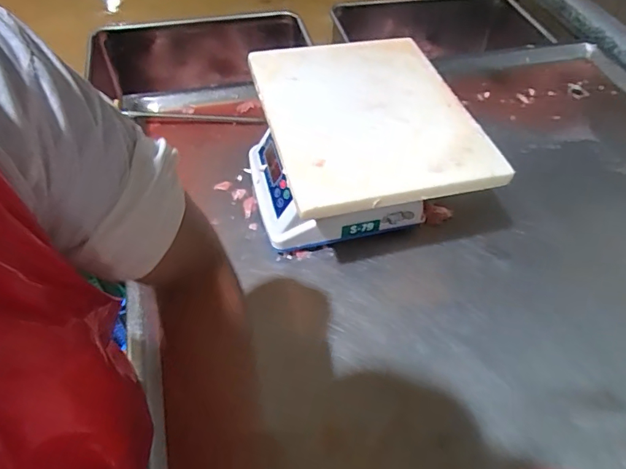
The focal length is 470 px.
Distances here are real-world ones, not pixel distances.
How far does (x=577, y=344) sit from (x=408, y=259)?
269mm

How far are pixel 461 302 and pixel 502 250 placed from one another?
0.133 meters

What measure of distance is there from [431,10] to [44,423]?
1.852 metres

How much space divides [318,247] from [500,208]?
0.334 metres

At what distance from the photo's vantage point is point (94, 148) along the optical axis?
272 mm

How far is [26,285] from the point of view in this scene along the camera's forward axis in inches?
9.13

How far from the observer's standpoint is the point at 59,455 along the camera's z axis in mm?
285

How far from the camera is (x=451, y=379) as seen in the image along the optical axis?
63.7cm

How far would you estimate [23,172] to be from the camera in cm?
23.1

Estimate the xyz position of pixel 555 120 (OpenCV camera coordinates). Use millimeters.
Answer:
(526, -248, 1013)

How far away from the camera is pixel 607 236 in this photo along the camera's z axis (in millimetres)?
797

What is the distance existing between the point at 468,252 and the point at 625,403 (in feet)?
0.961

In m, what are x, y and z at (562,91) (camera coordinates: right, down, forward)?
(0.577, -0.331, 1.082)

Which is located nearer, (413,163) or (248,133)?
(413,163)

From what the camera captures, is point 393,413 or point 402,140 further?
point 402,140

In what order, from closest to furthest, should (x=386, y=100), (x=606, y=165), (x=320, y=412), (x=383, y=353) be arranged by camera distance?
(x=320, y=412) → (x=383, y=353) → (x=386, y=100) → (x=606, y=165)

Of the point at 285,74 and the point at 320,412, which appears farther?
the point at 285,74

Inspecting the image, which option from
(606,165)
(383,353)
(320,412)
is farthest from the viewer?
(606,165)

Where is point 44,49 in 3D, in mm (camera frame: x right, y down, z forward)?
(-142, -98, 248)

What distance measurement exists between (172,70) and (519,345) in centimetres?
153.3

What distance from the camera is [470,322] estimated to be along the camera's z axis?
27.19 inches

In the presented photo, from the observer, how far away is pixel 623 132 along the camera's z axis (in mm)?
995

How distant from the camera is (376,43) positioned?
2.717 ft
